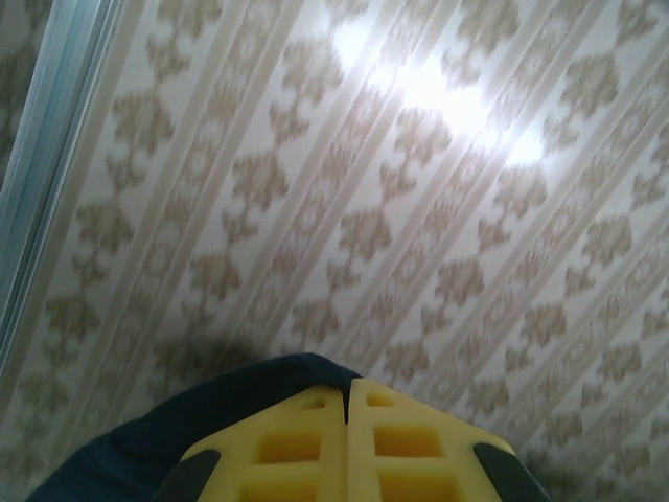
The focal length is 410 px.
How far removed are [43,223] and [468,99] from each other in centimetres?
50.7

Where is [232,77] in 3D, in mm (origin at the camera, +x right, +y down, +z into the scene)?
(-114, -188, 437)

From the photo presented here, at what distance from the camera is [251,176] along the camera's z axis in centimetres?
47.4

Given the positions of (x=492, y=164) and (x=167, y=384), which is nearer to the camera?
(x=492, y=164)

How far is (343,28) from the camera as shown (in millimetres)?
427

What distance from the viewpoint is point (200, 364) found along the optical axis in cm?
55.3

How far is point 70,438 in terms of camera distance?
22.94 inches

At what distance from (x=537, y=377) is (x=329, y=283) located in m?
0.34

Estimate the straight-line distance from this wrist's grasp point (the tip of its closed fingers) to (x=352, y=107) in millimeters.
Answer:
410

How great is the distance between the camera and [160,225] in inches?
19.19

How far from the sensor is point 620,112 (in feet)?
1.53

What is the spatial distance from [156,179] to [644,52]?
0.57 meters

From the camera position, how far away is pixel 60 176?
17.80 inches

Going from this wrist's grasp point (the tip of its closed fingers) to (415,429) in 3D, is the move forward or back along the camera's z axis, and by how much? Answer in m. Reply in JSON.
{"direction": "back", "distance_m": 0.022}

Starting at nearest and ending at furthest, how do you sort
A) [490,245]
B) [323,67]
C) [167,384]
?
[323,67] < [490,245] < [167,384]

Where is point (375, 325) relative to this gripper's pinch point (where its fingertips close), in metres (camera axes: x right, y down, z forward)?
(0.049, 0.065, 0.452)

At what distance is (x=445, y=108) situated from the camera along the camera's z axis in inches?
18.01

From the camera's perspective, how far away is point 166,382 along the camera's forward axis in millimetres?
559

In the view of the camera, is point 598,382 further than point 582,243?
Yes

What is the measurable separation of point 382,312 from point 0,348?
492 mm

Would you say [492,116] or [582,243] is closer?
[492,116]

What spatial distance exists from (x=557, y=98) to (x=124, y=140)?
0.49 m

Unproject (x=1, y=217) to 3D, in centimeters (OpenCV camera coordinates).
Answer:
(-36.5, -3.8, 43.6)

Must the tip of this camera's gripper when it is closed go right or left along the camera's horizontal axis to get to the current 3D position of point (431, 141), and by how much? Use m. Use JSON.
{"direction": "right", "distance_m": 0.106}

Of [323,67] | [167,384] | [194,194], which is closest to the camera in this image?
[323,67]

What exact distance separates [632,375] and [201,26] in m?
0.73

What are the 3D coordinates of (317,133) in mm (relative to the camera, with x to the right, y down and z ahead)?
(-24, -134, 461)
